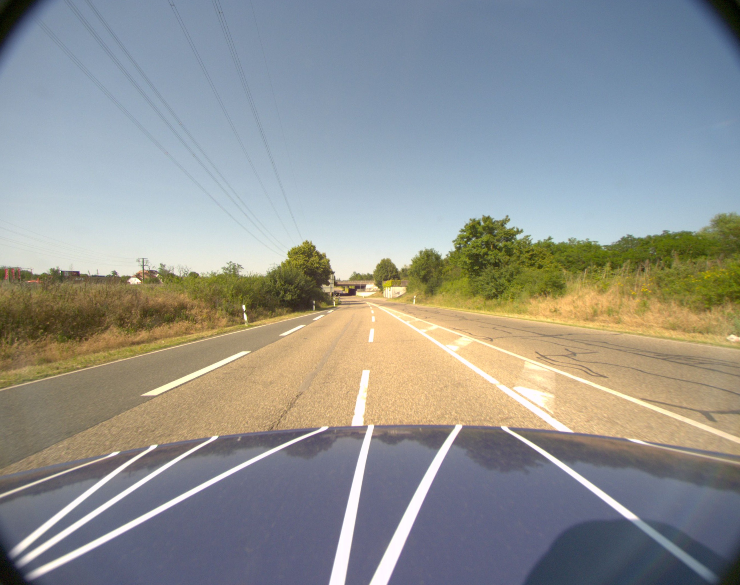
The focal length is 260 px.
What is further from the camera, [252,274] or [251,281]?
[252,274]

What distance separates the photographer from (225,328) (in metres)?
14.2

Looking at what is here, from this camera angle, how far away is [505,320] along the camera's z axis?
46.4 ft

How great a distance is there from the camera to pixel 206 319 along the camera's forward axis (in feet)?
46.5

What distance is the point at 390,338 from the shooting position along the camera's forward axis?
371 inches

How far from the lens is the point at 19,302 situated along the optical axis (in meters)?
8.48

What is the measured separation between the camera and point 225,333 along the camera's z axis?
39.1ft

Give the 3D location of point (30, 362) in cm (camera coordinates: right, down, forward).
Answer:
(-936, 182, 712)

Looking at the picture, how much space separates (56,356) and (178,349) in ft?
9.73

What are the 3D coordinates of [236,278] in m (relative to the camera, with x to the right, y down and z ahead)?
(-9.80, -1.21, 18.88)

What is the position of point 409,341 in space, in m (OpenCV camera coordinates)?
(1.28, 1.56, 8.75)

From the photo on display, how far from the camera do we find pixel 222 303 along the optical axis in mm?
15959

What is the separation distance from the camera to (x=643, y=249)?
34989 mm

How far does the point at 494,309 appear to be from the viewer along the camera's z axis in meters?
19.7

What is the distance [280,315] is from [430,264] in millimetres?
28919

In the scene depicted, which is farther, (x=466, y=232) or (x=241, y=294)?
(x=466, y=232)

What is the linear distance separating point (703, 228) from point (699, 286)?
206ft

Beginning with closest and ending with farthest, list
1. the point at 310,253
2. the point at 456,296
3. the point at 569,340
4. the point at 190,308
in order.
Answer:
the point at 569,340, the point at 190,308, the point at 456,296, the point at 310,253

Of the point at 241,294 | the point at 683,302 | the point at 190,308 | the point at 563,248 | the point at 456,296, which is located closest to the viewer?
the point at 683,302

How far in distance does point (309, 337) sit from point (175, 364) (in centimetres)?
438

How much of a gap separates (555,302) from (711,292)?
665 cm

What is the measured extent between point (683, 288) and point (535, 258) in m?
32.5

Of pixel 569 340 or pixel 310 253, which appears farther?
pixel 310 253
